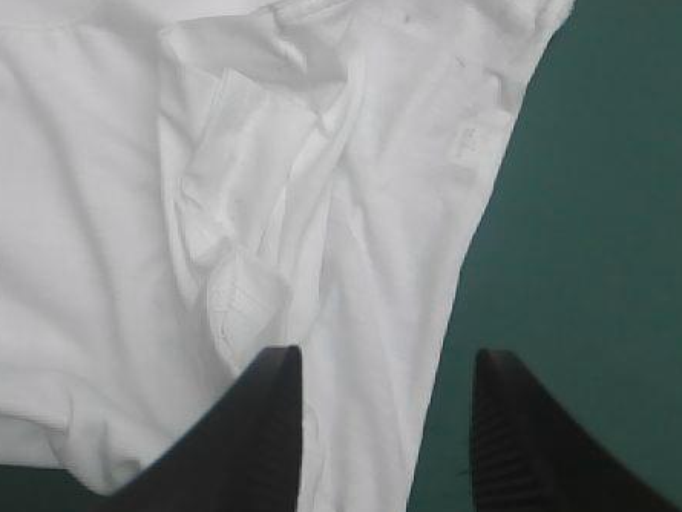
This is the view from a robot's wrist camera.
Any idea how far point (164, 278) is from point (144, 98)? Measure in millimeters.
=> about 83 mm
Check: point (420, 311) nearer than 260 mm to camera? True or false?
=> false
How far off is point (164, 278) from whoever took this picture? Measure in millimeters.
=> about 342 mm
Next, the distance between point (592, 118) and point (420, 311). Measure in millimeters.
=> about 121 mm
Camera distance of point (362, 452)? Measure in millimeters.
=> about 333 mm
